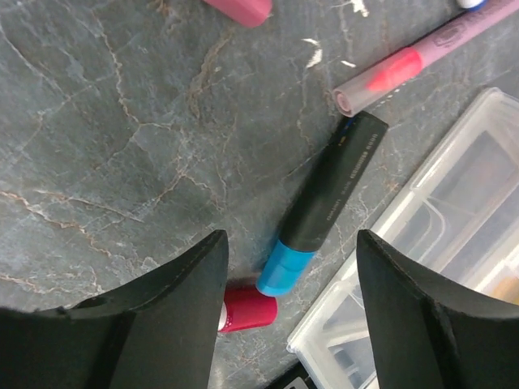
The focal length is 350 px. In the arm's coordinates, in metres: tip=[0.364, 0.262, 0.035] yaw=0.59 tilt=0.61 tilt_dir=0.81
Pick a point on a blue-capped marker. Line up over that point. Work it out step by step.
Blue-capped marker: pixel (356, 139)
Going straight down, the gripper lands at: (263, 202)
Gap right in the picture ≈ 0.041 m
Gap up in the picture ≈ 0.027 m
Picture right, in the arm's axes = (cos(yaw), sin(yaw)) = (cos(0.59), sin(0.59)) = (0.831, 0.556)
Picture up, in the arm's axes = (-sin(yaw), cos(yaw)) = (-0.556, 0.831)
Move = gap right * picture right + gap up * picture up = 0.041 * (0.831, 0.556) + 0.027 * (-0.556, 0.831) = (0.019, 0.045) m
New position = tip + move = (0.364, 0.262) + (0.019, 0.045) = (0.383, 0.307) m
Distance to move = sqrt(0.019^2 + 0.045^2) = 0.049 m
Lined up before moving (within 0.02 m)? 0.049 >= 0.02, so no
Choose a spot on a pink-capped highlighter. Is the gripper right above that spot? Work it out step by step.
Pink-capped highlighter: pixel (401, 66)
Going straight down, the gripper lands at: (263, 202)
Gap right in the picture ≈ 0.062 m
Gap up in the picture ≈ 0.053 m
Picture right, in the arm's axes = (cos(yaw), sin(yaw)) = (cos(0.59), sin(0.59)) = (0.831, 0.556)
Picture up, in the arm's axes = (-sin(yaw), cos(yaw)) = (-0.556, 0.831)
Move = gap right * picture right + gap up * picture up = 0.062 * (0.831, 0.556) + 0.053 * (-0.556, 0.831) = (0.022, 0.079) m
New position = tip + move = (0.364, 0.262) + (0.022, 0.079) = (0.386, 0.341) m
Distance to move = sqrt(0.022^2 + 0.079^2) = 0.082 m
Lined up (within 0.02 m)? 0.082 >= 0.02, so no
